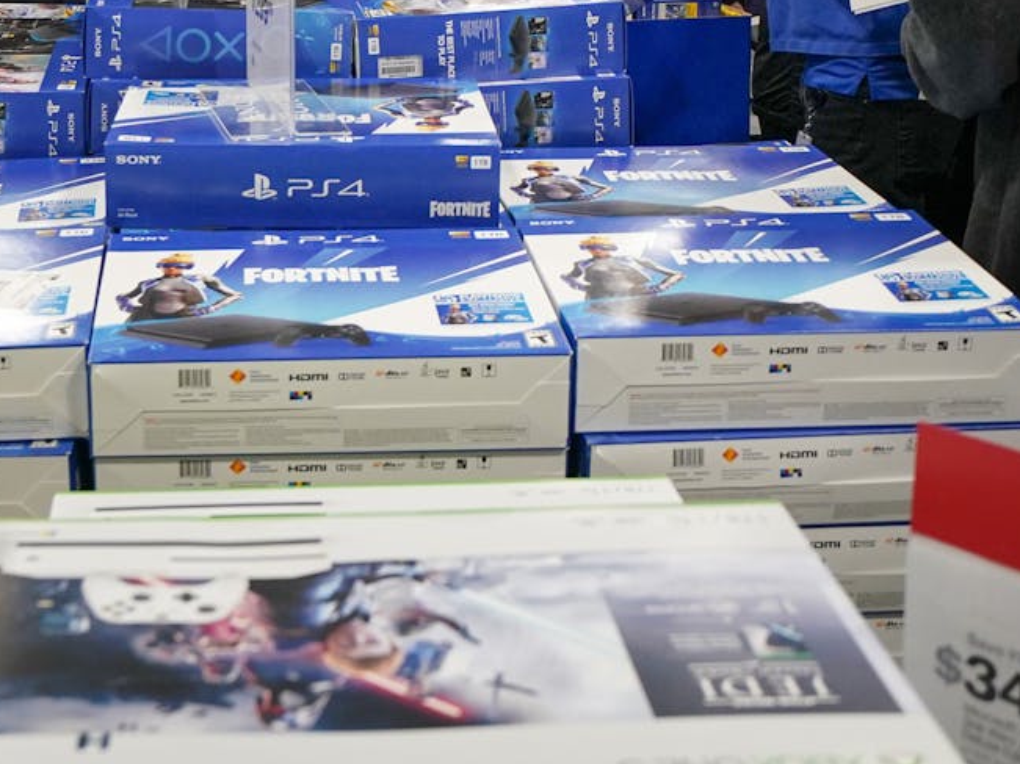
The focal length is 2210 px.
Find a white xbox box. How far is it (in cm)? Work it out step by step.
Pixel: (372, 500)
Edges: (55, 508), (680, 495)
Apparent size = √((680 − 55)² + (508 − 495)²) = 625 px
True size ≈ 46.5 cm
Distance from the camera = focal length × true size / apparent size = 2210 × 46.5 / 625 = 164.4 cm
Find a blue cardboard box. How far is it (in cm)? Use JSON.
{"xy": [785, 323], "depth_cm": 214.6}
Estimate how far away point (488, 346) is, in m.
2.098
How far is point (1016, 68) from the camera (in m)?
2.297
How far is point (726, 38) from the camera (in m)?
2.893
